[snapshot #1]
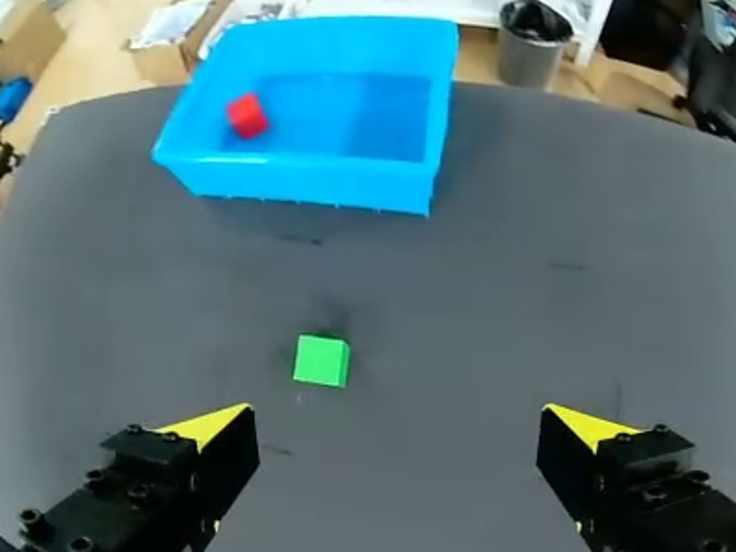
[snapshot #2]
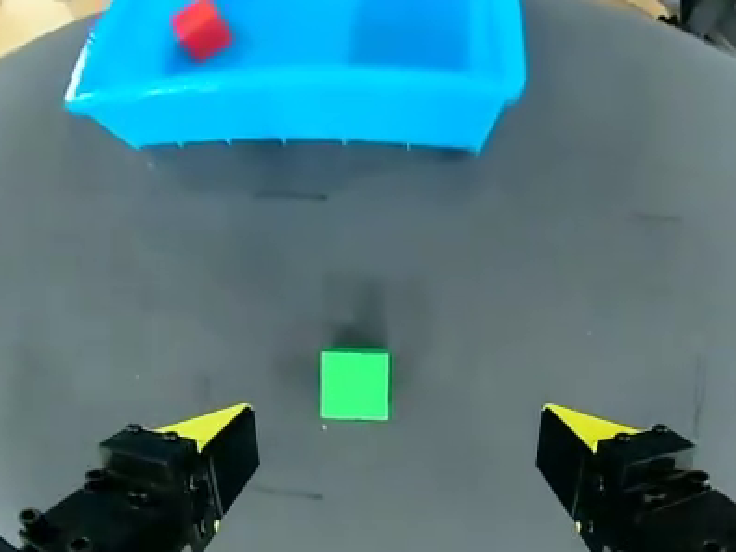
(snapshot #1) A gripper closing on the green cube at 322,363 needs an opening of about 36mm.
